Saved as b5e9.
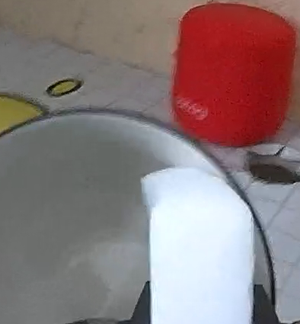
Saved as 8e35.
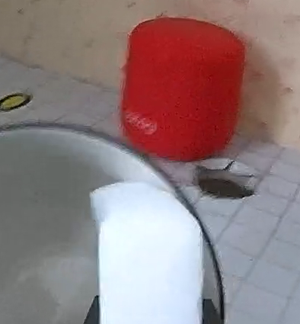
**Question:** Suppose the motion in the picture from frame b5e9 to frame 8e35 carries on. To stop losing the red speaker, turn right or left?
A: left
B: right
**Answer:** A

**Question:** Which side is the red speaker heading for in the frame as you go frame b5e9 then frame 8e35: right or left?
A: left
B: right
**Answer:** A

